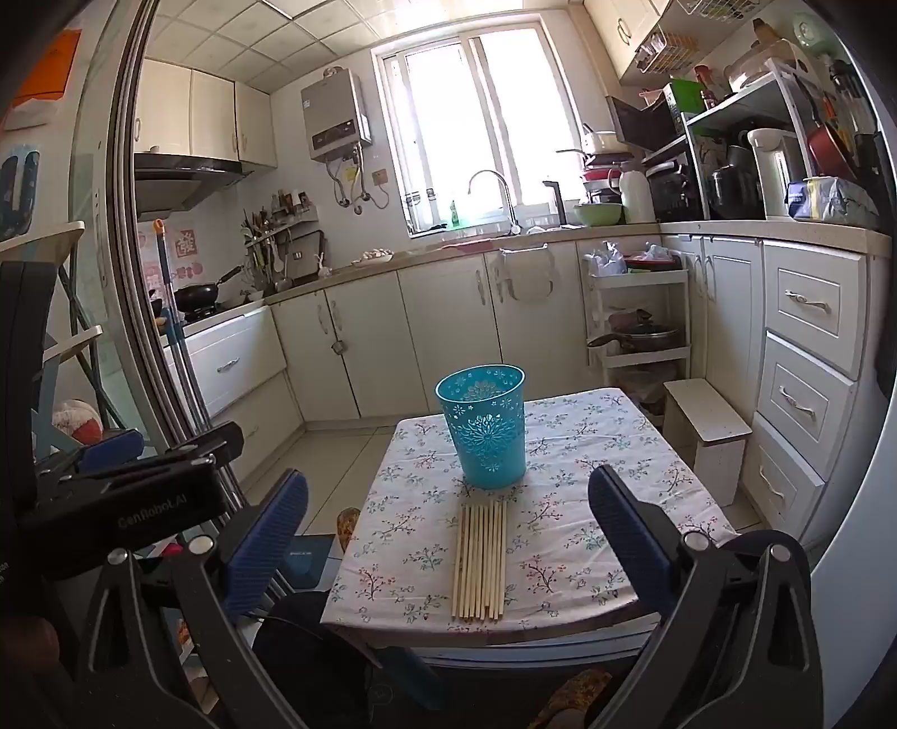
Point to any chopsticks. column 480, row 559
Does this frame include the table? yep
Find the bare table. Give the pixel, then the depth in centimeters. No bare table in view, so I can't say.
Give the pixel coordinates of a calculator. This photo doesn't show any calculator.
